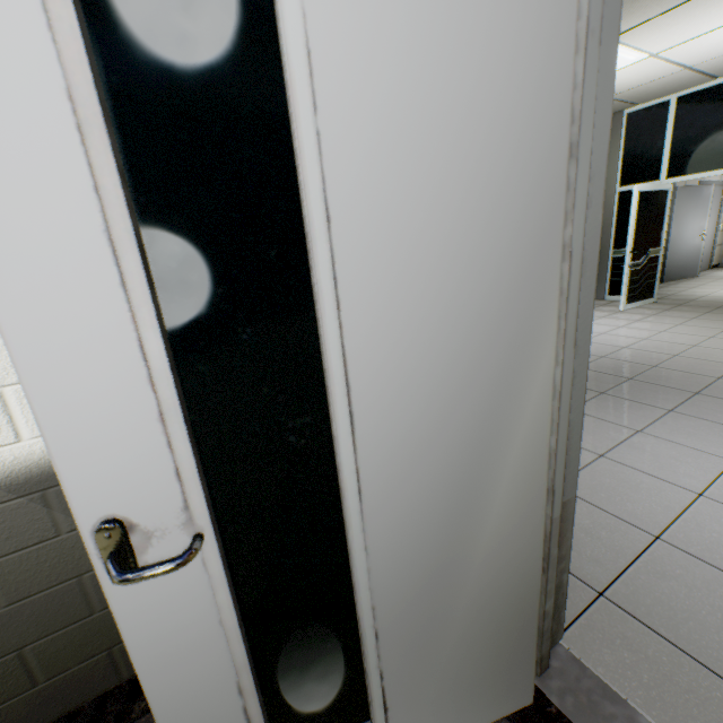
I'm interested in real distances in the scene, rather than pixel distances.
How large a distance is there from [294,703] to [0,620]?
0.96 meters

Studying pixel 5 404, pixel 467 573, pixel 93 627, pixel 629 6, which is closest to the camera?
pixel 467 573

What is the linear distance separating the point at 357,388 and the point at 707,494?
236cm

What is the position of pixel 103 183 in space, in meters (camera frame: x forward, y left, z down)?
(0.49, 0.35, -0.24)

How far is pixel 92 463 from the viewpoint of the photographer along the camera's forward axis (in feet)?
1.96

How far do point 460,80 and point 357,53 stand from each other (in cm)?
18

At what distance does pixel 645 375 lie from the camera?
353cm

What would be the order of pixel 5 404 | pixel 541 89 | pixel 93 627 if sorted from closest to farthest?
pixel 541 89
pixel 5 404
pixel 93 627

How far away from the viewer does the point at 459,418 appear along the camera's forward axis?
78cm

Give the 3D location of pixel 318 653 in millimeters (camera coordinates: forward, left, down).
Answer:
(877, 106, 709)

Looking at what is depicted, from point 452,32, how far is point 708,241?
12763 mm

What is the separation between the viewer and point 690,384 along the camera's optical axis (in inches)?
128

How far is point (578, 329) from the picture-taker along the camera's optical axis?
0.96 meters

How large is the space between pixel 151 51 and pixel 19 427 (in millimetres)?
1066

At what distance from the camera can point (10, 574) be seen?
1.09 m

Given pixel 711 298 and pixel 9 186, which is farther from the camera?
pixel 711 298

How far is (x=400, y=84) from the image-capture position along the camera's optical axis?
58 cm

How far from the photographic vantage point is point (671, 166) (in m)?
5.95

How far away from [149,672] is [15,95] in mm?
1003

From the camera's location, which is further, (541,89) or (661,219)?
(661,219)

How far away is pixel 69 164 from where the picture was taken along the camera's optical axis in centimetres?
49

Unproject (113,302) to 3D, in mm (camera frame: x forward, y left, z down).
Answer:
(546, 374, -90)

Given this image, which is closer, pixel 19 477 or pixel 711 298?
pixel 19 477
